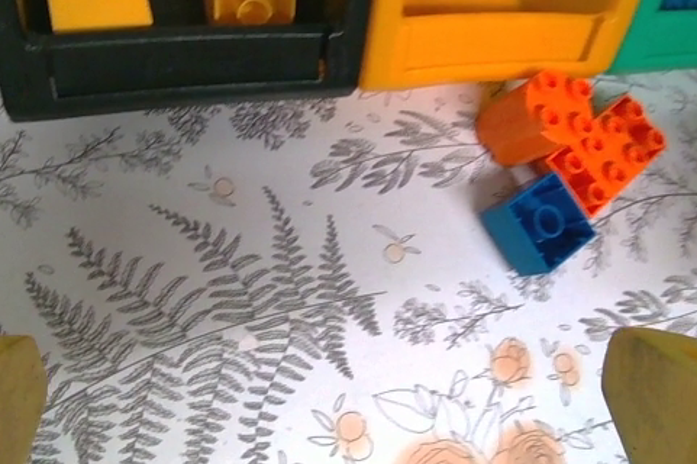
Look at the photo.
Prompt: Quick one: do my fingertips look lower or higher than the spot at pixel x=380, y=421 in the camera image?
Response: Higher.

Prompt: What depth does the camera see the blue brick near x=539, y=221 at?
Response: 23.3 centimeters.

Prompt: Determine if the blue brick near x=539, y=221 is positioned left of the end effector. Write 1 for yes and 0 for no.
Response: 0

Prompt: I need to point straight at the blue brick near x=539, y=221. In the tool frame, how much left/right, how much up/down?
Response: Right 9.2 centimeters, down 5.6 centimeters.

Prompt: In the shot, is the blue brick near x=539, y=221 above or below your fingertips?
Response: Above.

